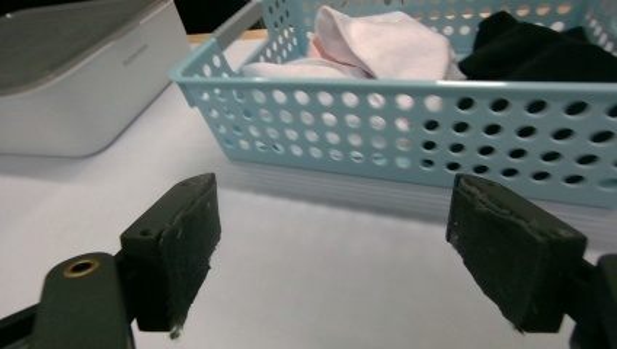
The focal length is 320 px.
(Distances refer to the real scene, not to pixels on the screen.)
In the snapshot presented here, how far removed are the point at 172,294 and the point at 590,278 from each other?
3.38 inches

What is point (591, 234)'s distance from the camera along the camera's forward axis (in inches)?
6.66

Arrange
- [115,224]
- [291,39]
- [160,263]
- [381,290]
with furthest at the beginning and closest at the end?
[291,39]
[115,224]
[381,290]
[160,263]

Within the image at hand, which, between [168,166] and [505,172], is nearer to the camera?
[505,172]

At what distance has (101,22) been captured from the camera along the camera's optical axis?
14.43 inches

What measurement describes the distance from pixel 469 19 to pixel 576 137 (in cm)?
20.2

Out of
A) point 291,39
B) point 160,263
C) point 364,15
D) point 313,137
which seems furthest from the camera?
point 291,39

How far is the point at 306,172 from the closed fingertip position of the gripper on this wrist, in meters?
0.132

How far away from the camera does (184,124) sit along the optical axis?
0.328 metres

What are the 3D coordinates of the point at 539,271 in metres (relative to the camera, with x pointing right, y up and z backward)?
(0.047, -0.020, -0.064)

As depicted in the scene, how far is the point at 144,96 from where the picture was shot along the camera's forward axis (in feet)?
1.180

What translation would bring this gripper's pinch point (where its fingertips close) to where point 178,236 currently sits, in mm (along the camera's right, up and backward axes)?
(-38, -7, 42)

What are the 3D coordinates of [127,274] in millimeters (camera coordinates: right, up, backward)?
(-37, -21, -65)

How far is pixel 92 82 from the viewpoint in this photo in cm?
29.5

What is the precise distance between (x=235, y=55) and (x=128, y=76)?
142mm

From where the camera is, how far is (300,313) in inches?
6.67

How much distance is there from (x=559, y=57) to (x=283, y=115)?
163 mm

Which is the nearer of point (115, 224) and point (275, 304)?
point (275, 304)

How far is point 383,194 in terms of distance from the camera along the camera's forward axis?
0.215 metres

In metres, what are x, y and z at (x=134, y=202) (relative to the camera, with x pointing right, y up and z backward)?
(-0.141, -0.023, -0.258)

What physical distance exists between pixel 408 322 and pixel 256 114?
0.502 feet

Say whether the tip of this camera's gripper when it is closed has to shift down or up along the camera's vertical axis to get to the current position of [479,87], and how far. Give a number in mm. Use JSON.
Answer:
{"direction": "up", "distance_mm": 46}

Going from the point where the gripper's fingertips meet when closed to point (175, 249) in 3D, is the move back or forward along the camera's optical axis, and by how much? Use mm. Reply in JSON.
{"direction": "back", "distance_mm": 43}

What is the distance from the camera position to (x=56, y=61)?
0.911 feet

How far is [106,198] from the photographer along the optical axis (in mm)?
267

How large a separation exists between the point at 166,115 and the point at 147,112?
0.029 m

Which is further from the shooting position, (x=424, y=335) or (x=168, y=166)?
(x=168, y=166)
